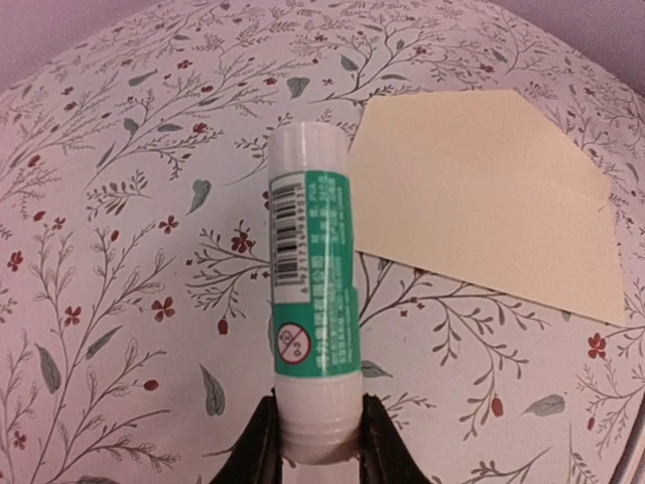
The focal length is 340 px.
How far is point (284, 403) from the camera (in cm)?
7.9
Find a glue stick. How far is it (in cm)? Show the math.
Location: (316, 345)
Opposite edges: (272, 295), (356, 290)
Span in the image = √((356 − 272)² + (295 − 290)²) = 84 px
Physical span ≈ 2.1 cm
Depth = focal length × physical span / span in the image = 340 × 2.1 / 84 = 8.5 cm
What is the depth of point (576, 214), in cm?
21.1
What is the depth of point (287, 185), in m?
0.087
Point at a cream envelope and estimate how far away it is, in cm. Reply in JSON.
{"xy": [474, 192], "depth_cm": 21.7}
